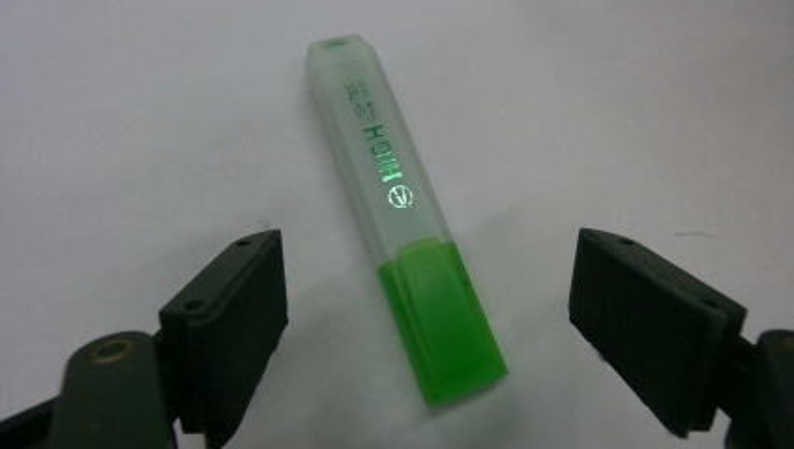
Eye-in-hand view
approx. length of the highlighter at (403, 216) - 11.9 centimetres
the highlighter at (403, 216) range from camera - 12.0 centimetres
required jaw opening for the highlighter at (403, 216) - 2.4 centimetres
